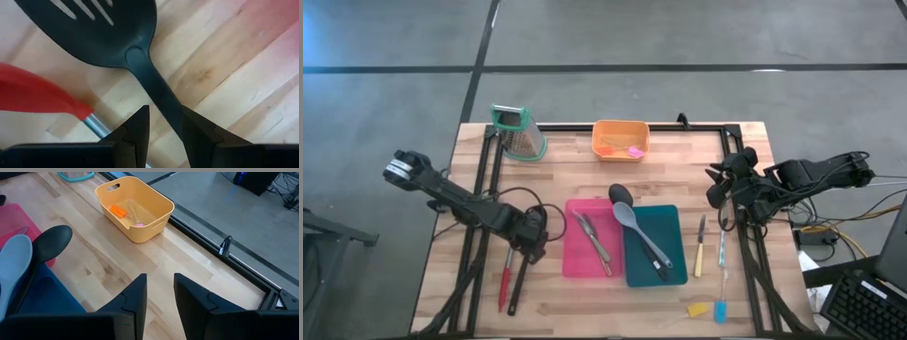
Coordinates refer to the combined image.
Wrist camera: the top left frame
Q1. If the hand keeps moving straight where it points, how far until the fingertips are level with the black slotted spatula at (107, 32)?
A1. 0.021 m.

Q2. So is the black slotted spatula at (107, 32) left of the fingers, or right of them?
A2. Left.

